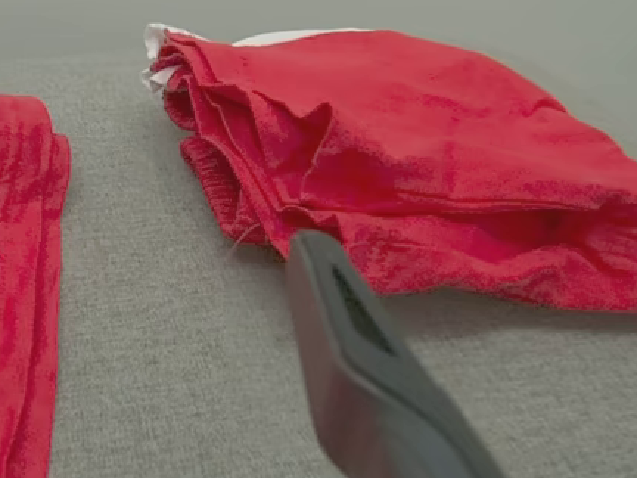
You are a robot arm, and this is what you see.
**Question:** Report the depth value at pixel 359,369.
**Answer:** About 8.8 cm from the camera.

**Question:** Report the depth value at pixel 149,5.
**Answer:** About 65.2 cm from the camera.

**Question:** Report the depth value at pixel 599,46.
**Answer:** About 85.4 cm from the camera.

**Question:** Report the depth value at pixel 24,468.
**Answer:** About 17.2 cm from the camera.

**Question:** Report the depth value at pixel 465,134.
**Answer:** About 27.7 cm from the camera.

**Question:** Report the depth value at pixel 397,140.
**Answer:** About 21.4 cm from the camera.

